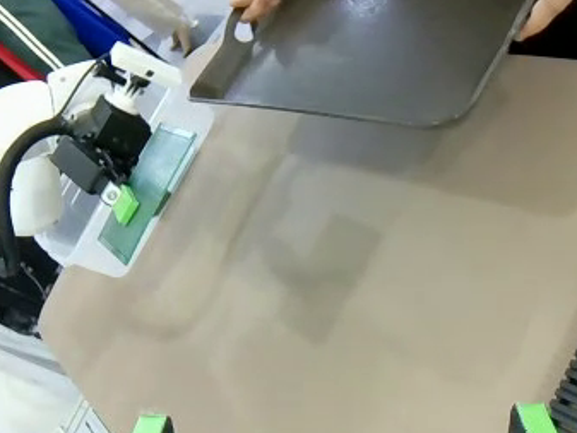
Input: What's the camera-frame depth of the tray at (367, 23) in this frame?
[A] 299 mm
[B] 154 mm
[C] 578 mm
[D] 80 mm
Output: C
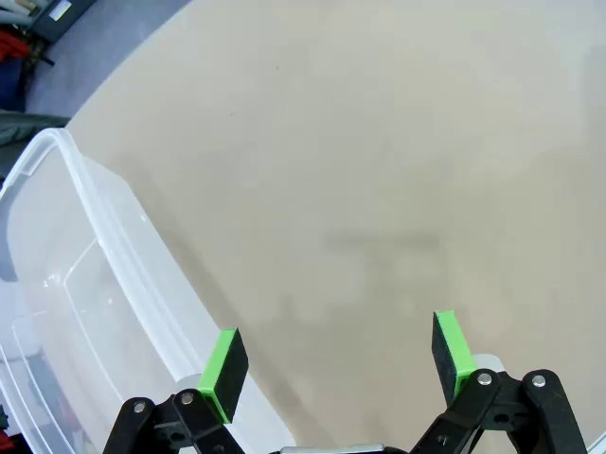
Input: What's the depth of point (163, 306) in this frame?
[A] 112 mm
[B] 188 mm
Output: B
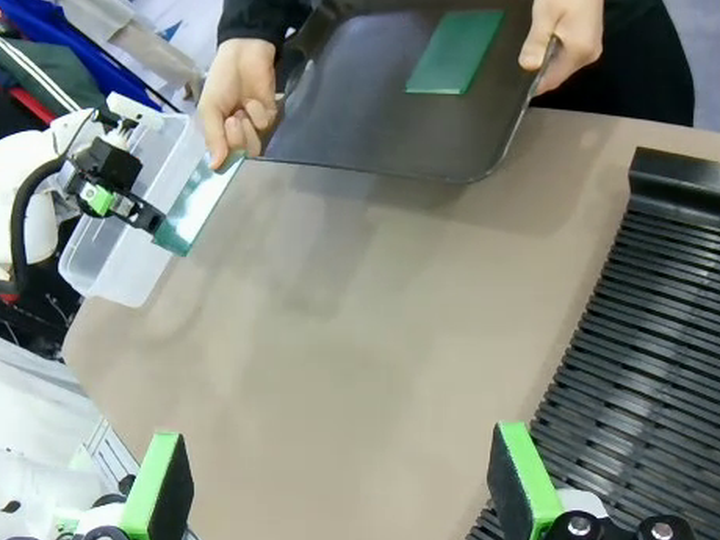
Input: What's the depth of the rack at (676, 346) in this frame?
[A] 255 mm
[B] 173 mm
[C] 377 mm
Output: C
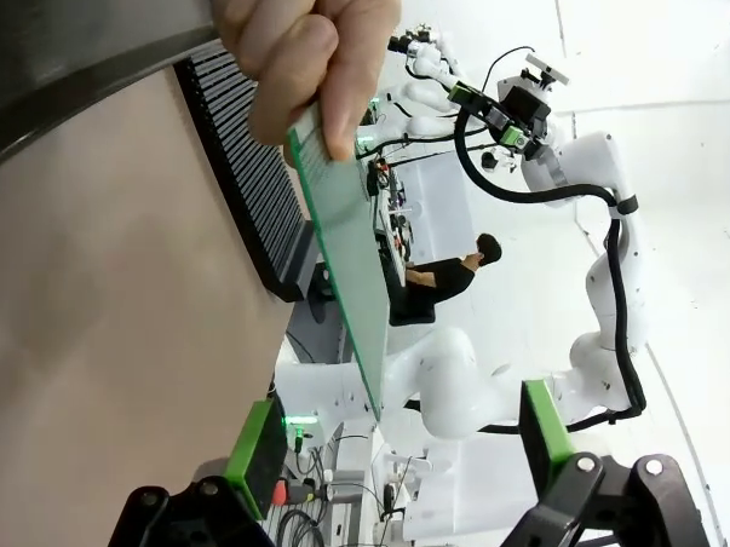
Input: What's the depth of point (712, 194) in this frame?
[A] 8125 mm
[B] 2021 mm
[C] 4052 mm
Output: C
